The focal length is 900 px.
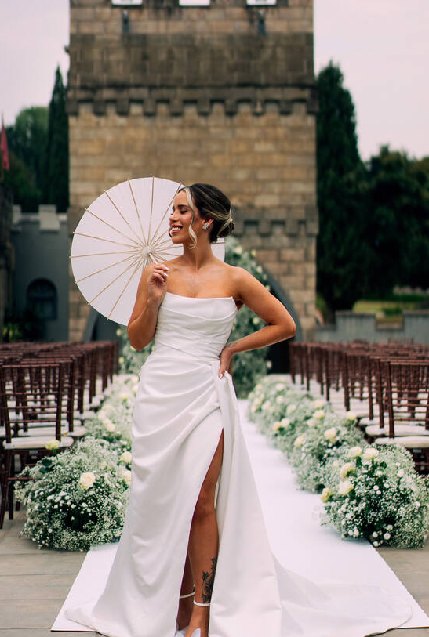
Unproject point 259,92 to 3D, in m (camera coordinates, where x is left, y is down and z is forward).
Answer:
(-1.12, -5.55, 21.87)

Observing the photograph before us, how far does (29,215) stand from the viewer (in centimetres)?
2971

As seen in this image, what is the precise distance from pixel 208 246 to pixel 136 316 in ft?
1.51

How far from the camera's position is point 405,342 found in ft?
69.1

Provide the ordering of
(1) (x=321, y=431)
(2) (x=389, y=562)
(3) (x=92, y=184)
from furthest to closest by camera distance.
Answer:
(3) (x=92, y=184) → (1) (x=321, y=431) → (2) (x=389, y=562)

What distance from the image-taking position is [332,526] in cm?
620

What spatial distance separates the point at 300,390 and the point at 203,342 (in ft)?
29.0

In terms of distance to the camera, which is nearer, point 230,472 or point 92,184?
point 230,472

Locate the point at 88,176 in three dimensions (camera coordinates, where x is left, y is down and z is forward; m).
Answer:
(3.05, -3.43, 21.54)

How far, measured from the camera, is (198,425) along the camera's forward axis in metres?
3.91

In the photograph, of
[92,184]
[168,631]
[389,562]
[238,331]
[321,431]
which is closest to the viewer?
[168,631]

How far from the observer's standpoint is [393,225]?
132 feet

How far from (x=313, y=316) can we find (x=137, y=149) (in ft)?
19.4

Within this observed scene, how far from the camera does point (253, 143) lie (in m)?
21.8

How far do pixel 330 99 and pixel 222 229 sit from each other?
3622 cm

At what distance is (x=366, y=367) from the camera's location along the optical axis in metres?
8.93

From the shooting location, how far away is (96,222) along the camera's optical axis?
15.5 ft

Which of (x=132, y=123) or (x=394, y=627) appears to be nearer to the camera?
(x=394, y=627)

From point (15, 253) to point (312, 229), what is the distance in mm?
11294

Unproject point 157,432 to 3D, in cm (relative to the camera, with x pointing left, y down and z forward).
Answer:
(25, 49, 390)

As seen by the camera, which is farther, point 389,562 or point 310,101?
point 310,101

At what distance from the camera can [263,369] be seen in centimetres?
1634

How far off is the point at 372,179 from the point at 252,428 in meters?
30.9
